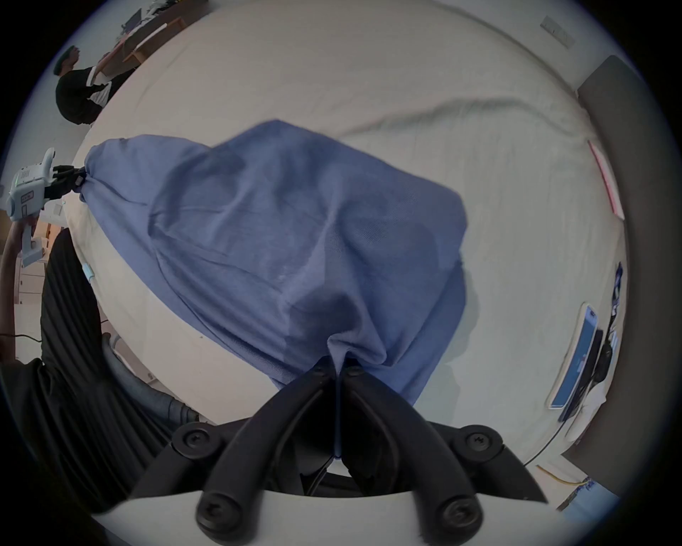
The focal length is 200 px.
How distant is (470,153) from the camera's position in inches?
6.01

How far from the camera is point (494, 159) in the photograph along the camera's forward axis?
0.15 m

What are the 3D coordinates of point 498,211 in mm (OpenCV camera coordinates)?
(153, -60, 151)

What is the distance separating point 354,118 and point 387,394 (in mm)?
217

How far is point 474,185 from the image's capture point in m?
0.15

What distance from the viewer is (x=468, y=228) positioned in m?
0.15

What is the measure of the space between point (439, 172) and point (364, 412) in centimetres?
18.7

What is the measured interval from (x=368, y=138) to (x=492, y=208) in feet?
0.45

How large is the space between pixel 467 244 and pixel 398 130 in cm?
12.4

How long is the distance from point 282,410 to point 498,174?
0.26 meters

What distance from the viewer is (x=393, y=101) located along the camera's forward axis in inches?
6.18

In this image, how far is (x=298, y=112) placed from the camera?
0.528 ft

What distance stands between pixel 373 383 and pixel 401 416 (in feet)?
0.07

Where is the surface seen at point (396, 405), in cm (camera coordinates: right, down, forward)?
(2.1, 5.0, 6.5)

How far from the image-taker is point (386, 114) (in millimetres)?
156

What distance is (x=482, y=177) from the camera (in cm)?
15.2

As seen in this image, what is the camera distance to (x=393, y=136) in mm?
157

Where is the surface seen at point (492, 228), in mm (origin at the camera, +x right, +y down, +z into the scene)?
(141, -42, 152)
